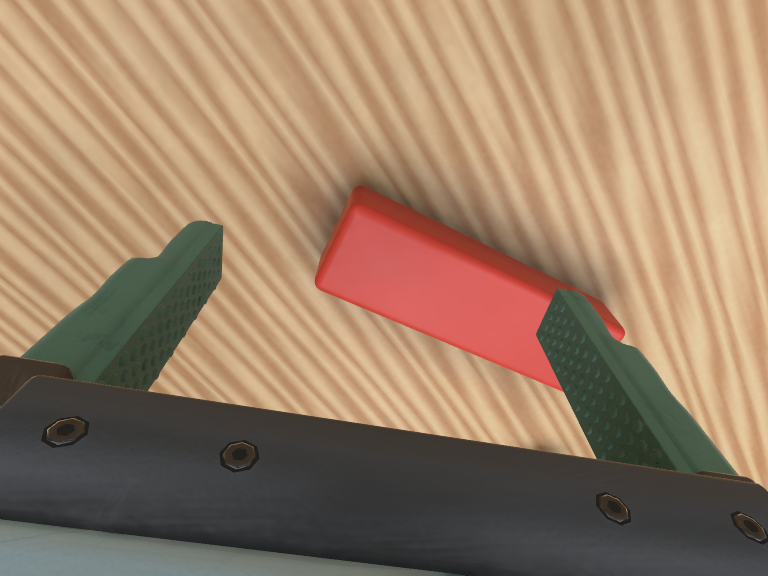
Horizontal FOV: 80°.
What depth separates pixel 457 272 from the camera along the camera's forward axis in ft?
0.712

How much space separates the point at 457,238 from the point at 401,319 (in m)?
0.050

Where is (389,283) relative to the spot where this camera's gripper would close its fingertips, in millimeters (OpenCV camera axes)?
(1, -1, 67)

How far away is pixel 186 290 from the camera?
118 millimetres

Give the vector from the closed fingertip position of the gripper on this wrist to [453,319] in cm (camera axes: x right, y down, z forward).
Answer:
(3.3, 1.8, 7.8)

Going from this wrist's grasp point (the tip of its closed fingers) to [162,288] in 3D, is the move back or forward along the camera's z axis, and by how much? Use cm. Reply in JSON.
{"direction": "back", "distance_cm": 4.6}

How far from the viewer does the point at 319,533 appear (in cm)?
5.1

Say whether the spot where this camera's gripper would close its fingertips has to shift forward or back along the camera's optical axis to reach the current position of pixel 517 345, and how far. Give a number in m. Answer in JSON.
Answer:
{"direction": "forward", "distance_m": 0.086}

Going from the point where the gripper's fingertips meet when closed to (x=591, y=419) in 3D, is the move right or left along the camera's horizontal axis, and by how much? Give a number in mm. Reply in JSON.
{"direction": "right", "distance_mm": 53}

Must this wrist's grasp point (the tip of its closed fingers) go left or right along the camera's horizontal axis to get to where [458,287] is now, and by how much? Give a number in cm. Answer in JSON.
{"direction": "right", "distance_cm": 3.4}

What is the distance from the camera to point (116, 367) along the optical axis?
86 mm

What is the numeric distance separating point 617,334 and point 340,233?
0.152 meters

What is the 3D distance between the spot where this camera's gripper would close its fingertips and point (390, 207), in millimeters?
75

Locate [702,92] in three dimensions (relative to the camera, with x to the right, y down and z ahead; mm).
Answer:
(148, -91, 211)

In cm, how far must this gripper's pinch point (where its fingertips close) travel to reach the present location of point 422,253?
6.3

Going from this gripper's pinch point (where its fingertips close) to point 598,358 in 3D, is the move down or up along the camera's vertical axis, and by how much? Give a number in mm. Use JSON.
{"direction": "down", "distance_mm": 21}

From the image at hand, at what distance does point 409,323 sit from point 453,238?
4.8cm

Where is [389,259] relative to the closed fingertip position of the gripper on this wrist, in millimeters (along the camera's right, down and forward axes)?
(1, -12, 61)

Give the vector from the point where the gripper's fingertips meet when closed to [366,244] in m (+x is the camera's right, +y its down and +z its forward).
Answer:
(-0.010, -0.018, 0.057)

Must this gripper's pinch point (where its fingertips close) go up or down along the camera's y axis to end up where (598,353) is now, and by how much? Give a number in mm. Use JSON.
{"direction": "down", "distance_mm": 19}
